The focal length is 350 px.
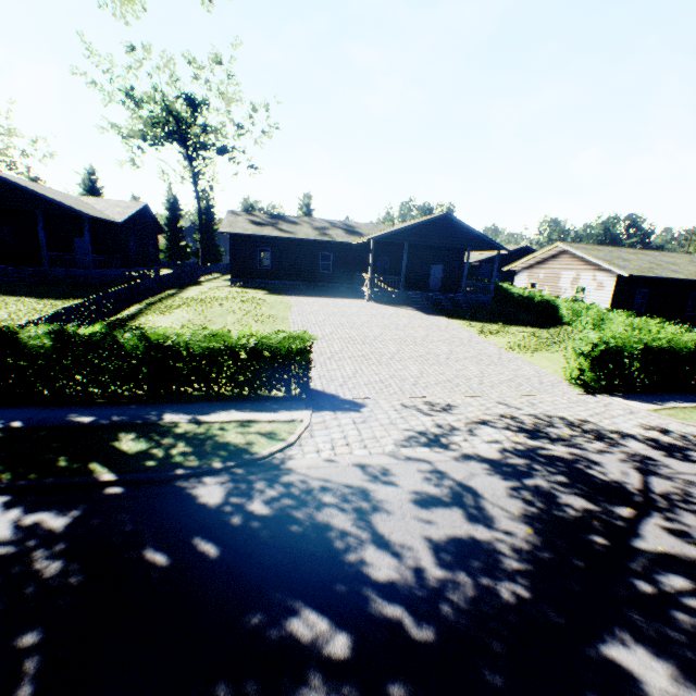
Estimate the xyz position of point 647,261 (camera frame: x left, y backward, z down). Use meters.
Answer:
(-22.64, -26.30, -6.53)

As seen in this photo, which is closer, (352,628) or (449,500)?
(352,628)

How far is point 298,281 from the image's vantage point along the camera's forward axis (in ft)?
94.6

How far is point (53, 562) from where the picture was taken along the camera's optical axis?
435cm

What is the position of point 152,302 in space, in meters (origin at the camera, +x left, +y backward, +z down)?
(11.07, -19.73, -2.56)

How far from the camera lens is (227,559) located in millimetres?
4543

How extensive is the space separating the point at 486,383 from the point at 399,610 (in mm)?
9601

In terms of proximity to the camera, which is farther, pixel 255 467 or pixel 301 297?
pixel 301 297

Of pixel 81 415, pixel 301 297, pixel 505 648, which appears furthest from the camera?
pixel 301 297

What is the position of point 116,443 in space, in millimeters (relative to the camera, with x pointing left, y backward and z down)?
(4604, -6934, 1896)

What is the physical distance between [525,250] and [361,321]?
28.2m

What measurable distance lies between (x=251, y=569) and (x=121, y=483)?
9.97 ft

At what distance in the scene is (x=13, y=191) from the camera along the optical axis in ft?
68.5

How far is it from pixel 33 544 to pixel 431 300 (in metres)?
23.9

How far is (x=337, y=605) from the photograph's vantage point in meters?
4.02

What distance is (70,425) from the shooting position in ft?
24.6

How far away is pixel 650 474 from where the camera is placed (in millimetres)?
7250

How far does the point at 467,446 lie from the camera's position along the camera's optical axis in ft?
25.9

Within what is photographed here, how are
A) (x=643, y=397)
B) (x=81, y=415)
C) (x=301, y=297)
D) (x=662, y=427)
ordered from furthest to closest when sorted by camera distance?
(x=301, y=297) > (x=643, y=397) > (x=662, y=427) > (x=81, y=415)

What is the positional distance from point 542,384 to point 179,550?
12444mm

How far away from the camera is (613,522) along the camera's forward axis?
5.74m

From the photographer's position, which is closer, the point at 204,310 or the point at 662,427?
the point at 662,427

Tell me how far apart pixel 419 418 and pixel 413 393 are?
79.3 inches
